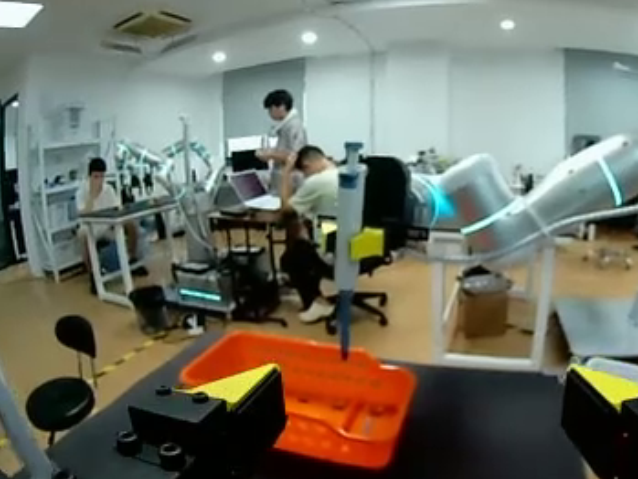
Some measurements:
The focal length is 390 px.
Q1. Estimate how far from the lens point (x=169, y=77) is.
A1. Approx. 528.3 cm

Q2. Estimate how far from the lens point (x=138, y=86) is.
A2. Approx. 478.2 cm

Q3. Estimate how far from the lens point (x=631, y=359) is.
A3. Approx. 151.0 cm

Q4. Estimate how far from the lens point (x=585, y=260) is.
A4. Approx. 320.7 cm

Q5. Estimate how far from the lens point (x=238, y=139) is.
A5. Approx. 621.1 cm

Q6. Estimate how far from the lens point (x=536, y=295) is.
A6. Approx. 250.4 cm

